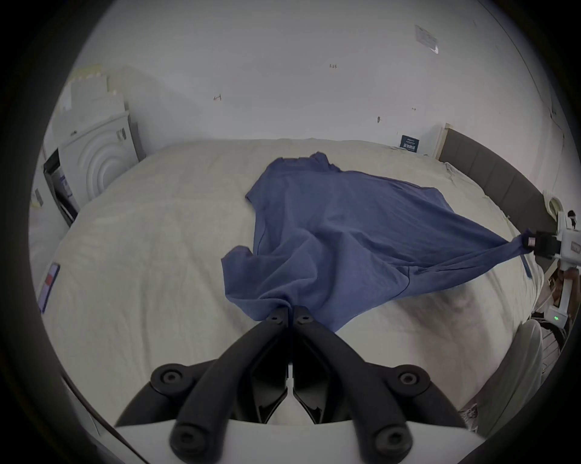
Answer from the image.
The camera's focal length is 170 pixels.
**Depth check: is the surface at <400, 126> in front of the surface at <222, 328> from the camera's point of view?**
No.

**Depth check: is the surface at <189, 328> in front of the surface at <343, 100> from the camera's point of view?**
Yes.

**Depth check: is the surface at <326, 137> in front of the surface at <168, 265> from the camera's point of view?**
No.

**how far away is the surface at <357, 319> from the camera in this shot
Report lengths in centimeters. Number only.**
19.8

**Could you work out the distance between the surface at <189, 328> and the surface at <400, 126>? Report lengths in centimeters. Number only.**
140.6

